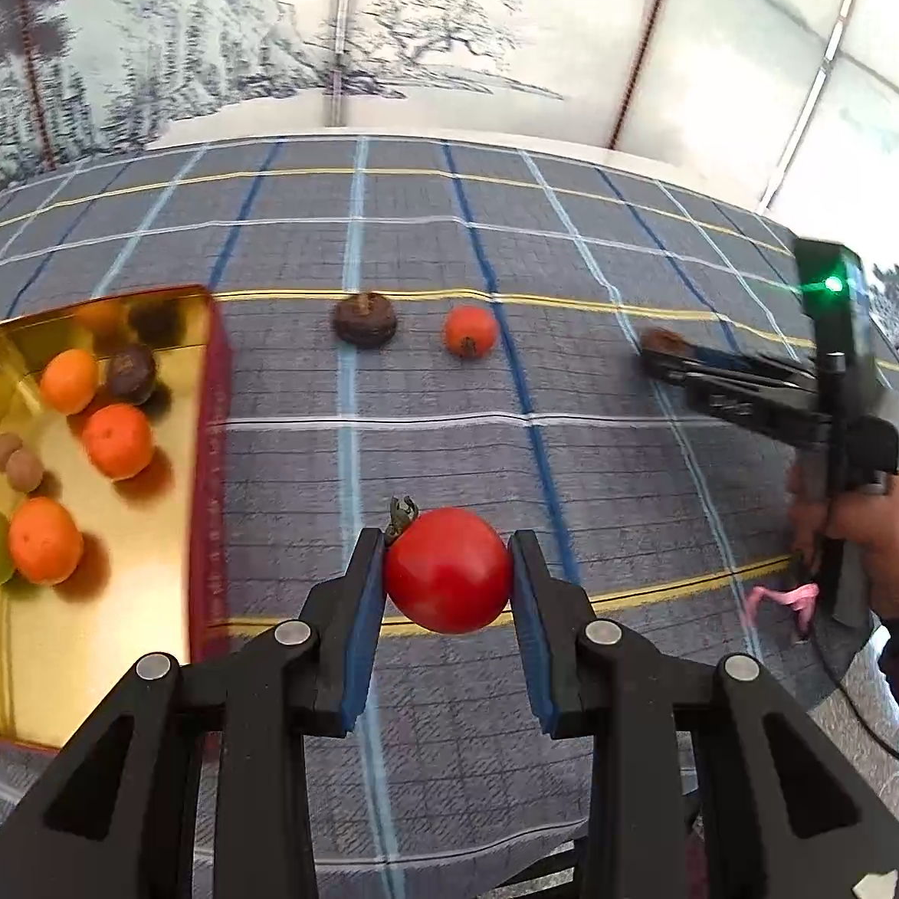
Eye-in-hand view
Q: If the red tomato at (450, 565) were moved to exactly where the dark brown fruit at (365, 319) is, would it look bigger in the photo? Return JSON.
A: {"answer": "no"}
Q: If the arm drove the camera straight at either of the dark brown fruit at (365, 319) or the red tomato at (450, 565) at the same speed, which would leave more time to stop before impact? Return JSON.
A: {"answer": "the dark brown fruit"}
